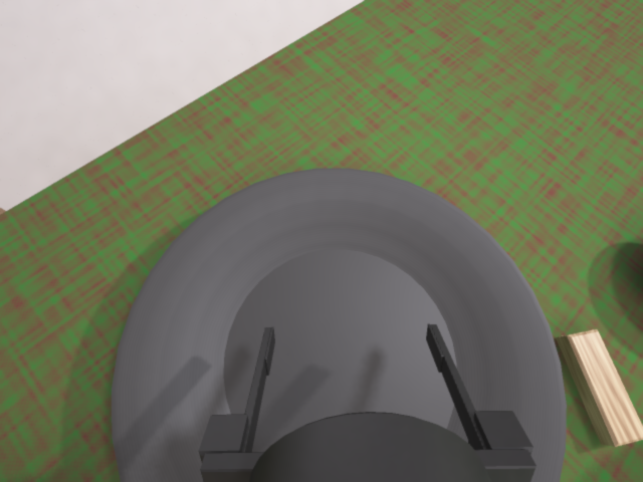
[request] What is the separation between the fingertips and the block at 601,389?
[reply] Approximately 152 millimetres.
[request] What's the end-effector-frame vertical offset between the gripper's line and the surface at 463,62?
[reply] Up: 128 millimetres.
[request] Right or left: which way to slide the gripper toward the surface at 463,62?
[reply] Right.
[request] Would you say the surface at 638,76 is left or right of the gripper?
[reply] Right.
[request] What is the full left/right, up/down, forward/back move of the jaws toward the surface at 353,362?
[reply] Right: 4 millimetres, down: 34 millimetres and forward: 15 millimetres.
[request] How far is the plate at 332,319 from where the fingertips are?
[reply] Approximately 38 millimetres.
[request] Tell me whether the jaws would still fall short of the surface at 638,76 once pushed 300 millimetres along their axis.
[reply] No.
